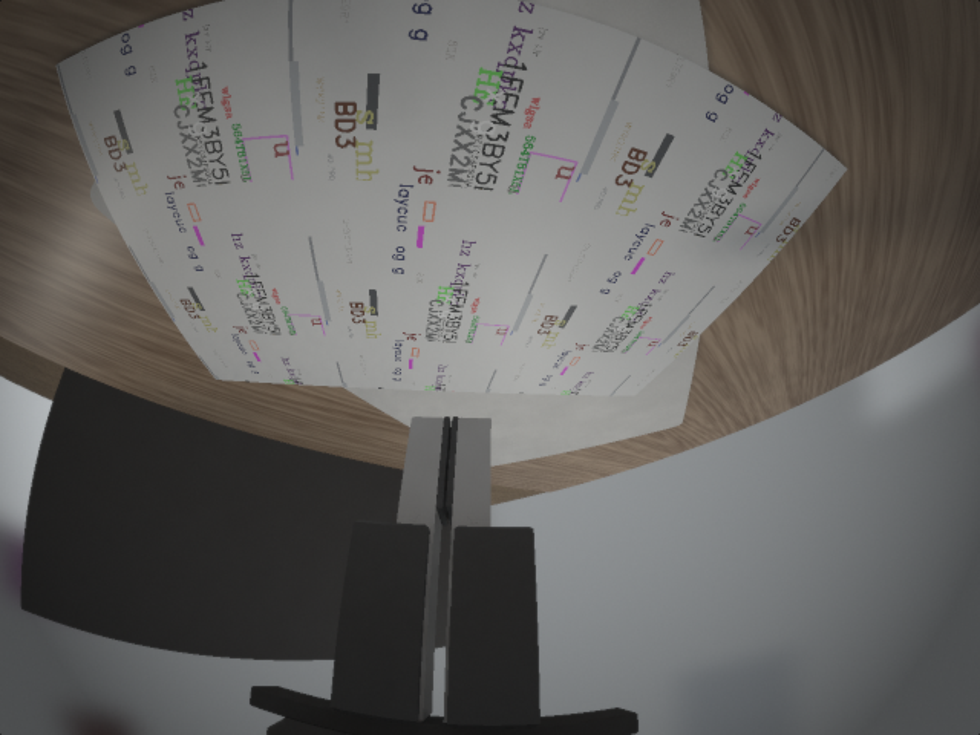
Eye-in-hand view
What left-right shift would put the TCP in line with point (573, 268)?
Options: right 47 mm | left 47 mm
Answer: right 47 mm
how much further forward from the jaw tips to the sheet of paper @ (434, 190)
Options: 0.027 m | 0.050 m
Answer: 0.050 m
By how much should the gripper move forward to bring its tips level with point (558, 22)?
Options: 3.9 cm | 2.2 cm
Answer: 3.9 cm
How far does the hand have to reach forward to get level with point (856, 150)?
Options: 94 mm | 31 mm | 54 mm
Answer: 54 mm
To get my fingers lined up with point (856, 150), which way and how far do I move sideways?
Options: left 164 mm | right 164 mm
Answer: right 164 mm
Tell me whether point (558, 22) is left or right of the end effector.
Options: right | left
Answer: right
